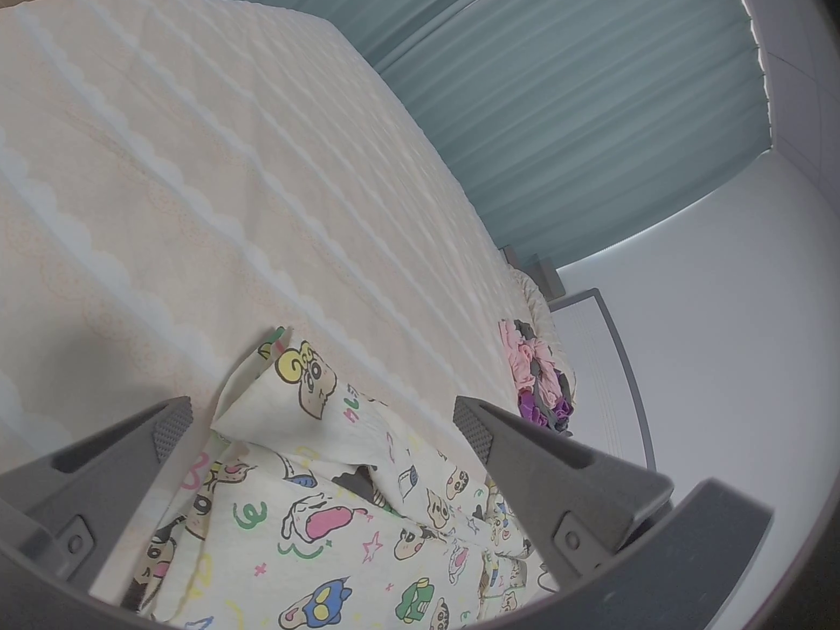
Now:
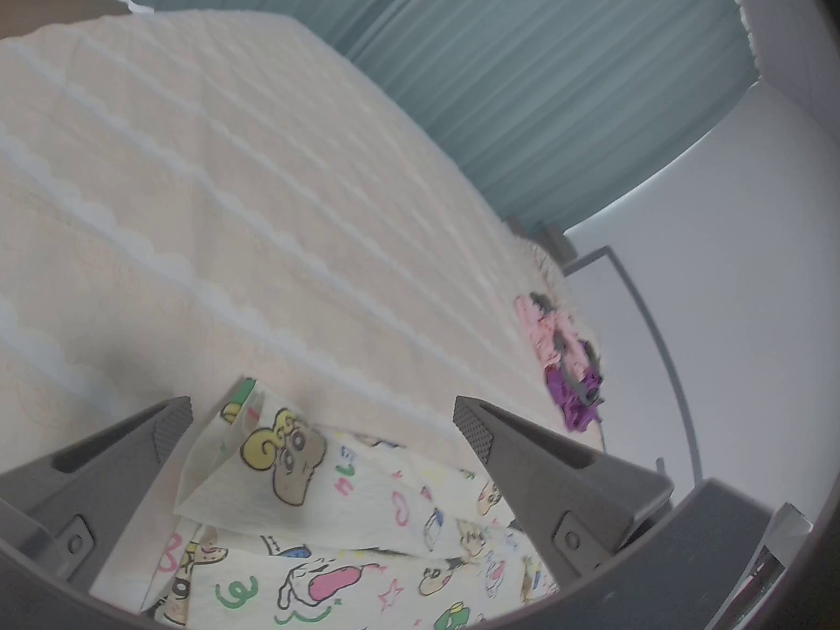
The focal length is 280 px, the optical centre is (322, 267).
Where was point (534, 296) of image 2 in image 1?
[517, 322]
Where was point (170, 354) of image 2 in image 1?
[219, 296]
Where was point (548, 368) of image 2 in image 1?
[522, 390]
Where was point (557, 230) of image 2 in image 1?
[550, 267]
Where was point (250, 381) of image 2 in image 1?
[280, 329]
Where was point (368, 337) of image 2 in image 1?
[372, 319]
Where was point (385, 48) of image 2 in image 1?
[413, 67]
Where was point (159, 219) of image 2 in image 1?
[218, 185]
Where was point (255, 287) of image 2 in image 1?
[289, 257]
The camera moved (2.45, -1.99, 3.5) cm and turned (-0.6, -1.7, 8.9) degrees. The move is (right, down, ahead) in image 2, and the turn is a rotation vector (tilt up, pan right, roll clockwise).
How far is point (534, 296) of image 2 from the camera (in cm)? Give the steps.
Same point in image 1: (517, 322)
Lens distortion: too large to triangulate
Estimated depth: about 80.5 cm
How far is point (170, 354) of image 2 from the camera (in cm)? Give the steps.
Same point in image 1: (219, 296)
Lens distortion: too large to triangulate
Estimated depth: about 13.0 cm
